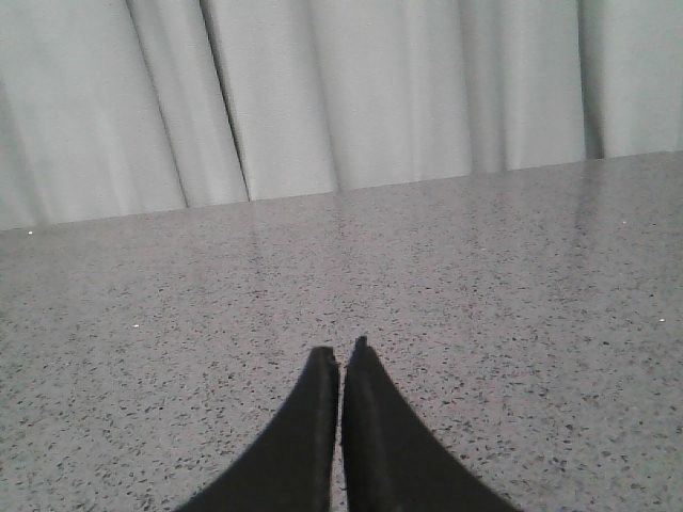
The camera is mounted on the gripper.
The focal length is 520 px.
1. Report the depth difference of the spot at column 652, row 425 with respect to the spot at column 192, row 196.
about -0.374 meters
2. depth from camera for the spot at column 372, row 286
about 0.373 meters
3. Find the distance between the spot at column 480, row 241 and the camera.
about 0.427 meters
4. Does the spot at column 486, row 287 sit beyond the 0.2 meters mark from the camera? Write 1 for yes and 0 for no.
1
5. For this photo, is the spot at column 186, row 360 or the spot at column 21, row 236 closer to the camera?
the spot at column 186, row 360
